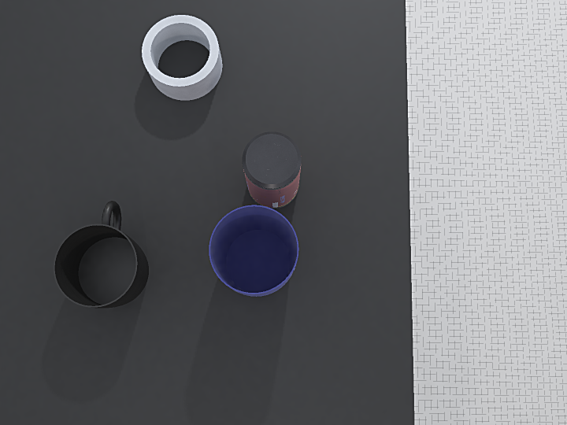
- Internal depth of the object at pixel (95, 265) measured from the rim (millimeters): 73
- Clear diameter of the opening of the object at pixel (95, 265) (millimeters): 92
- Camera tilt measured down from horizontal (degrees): 79
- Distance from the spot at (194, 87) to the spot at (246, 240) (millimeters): 207
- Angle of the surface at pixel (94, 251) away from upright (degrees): 90
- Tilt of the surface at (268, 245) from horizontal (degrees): 0
